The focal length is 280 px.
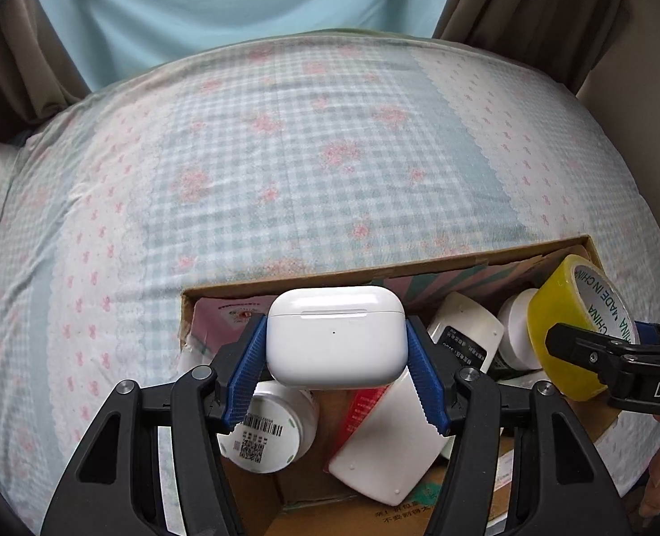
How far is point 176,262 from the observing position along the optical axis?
24.1cm

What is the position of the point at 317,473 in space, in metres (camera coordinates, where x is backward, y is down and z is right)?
(-0.177, 0.166, -0.011)

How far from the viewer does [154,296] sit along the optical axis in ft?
0.744

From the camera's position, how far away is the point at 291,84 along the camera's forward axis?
1.120ft

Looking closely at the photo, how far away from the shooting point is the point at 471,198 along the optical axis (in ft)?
0.913

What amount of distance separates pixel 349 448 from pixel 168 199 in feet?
0.964

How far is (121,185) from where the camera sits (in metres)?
0.271

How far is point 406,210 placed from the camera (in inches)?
10.61

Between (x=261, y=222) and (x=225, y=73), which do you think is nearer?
(x=261, y=222)

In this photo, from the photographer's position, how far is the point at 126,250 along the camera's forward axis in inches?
9.51

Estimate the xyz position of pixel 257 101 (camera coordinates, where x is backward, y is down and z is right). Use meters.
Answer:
(-0.325, -0.229, -0.102)

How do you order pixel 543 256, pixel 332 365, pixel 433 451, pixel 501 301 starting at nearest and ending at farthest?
pixel 332 365 < pixel 433 451 < pixel 543 256 < pixel 501 301

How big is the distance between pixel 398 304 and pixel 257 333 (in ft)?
0.189

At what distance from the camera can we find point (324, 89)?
1.109 feet

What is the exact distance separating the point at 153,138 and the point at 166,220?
153mm

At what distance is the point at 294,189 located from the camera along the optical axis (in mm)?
273

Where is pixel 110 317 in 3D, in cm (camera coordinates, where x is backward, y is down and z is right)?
(-21.4, 5.5, -22.6)

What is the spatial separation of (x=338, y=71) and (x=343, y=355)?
16.88 inches

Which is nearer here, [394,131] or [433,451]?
[433,451]

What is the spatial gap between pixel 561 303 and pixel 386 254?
16.2 centimetres

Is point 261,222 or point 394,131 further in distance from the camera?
point 394,131

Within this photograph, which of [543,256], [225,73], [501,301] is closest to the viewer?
[543,256]

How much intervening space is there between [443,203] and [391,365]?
8.92 inches
